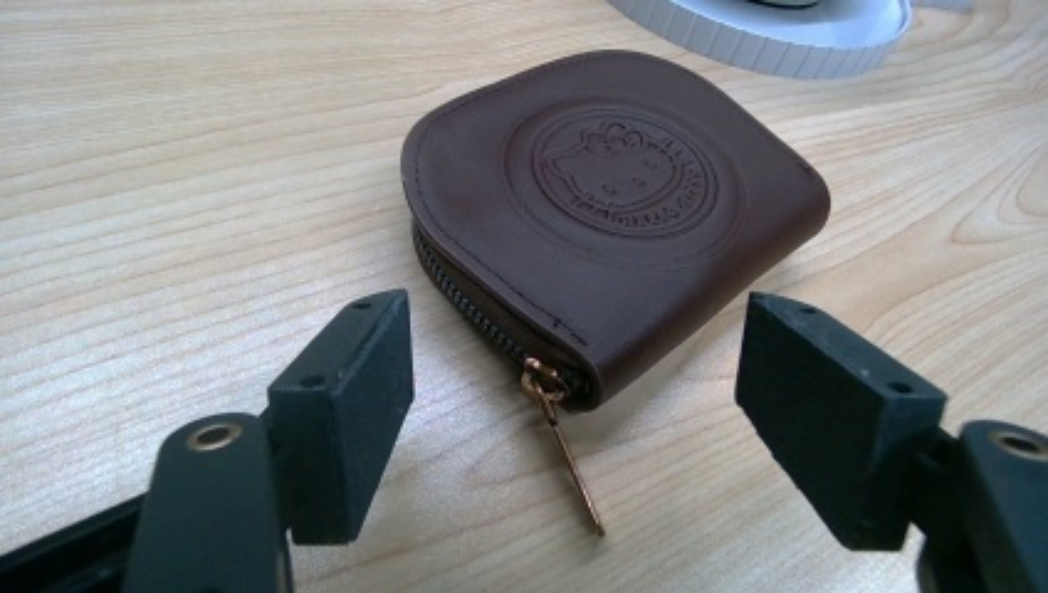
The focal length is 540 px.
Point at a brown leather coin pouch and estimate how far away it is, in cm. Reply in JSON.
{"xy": [609, 196], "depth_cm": 13.2}
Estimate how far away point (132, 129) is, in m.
0.155
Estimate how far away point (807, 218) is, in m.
0.146
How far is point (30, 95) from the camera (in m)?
0.157
